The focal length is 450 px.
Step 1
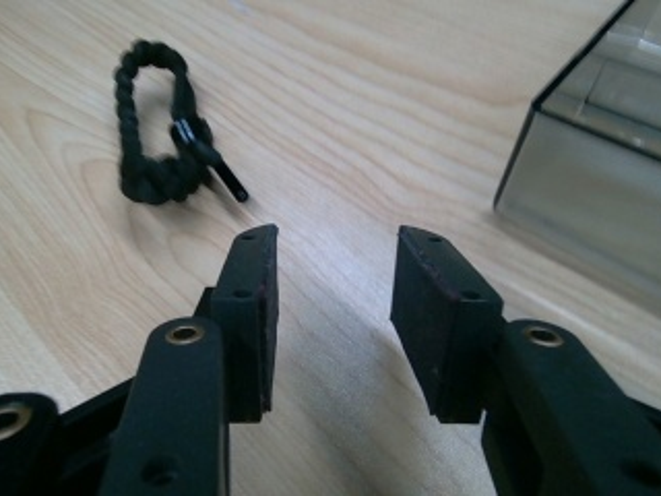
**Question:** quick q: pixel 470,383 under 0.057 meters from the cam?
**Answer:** No

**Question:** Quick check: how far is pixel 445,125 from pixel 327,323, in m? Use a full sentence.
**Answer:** The real-world distance between pixel 445,125 and pixel 327,323 is approximately 0.089 meters.

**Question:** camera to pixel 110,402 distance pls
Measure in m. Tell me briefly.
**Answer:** In camera coordinates, pixel 110,402 has a depth of 0.063 meters.

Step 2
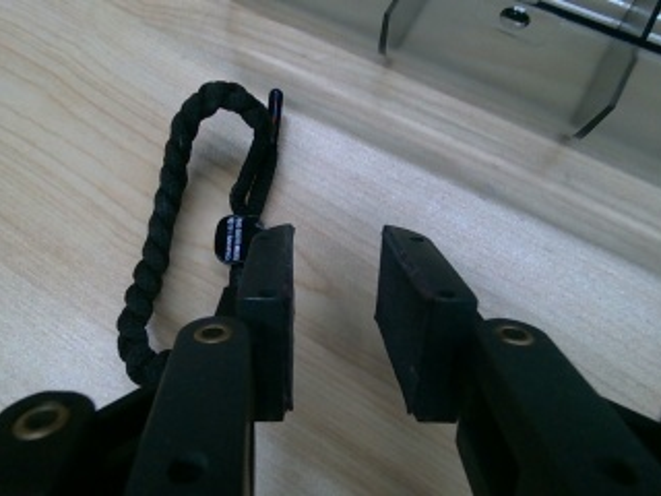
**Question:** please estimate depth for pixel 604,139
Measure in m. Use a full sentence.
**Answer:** The distance from the camera to pixel 604,139 comes out to 0.135 meters.

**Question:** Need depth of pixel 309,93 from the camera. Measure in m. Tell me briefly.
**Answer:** Pixel 309,93 has a depth from the camera of 0.141 meters.

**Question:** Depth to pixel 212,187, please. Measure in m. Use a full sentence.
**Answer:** From where the picture was taken, pixel 212,187 is about 0.134 meters away.

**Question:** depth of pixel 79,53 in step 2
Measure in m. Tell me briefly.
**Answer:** The depth at pixel 79,53 in step 2 is 0.146 meters.

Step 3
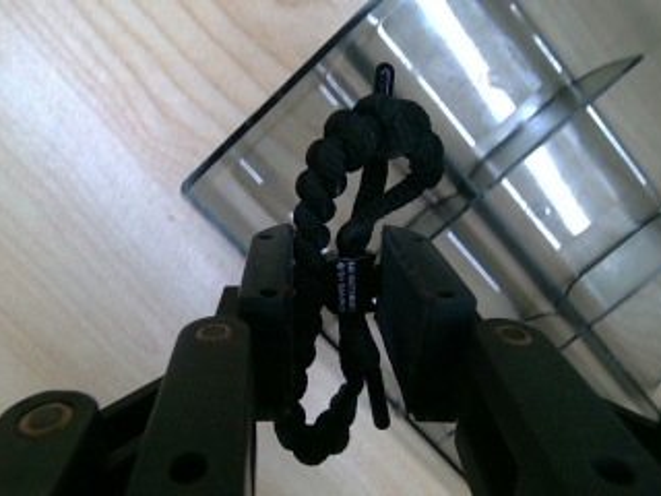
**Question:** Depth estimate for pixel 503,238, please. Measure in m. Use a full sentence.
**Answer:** The distance from the camera to pixel 503,238 comes out to 0.169 meters.

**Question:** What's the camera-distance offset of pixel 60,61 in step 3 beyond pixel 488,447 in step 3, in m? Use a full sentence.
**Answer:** The camera's distance to pixel 60,61 in step 3 is greater than its distance to pixel 488,447 in step 3 by 0.077 meters.

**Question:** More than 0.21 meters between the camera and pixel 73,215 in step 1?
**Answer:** No

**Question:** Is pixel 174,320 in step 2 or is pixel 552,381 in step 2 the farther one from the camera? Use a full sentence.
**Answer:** Between pixel 174,320 in step 2 and pixel 552,381 in step 2, the one lying at greater depth is pixel 174,320 in step 2.

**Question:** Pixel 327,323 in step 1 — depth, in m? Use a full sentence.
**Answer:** The camera is separated from pixel 327,323 in step 1 by 0.120 meters.

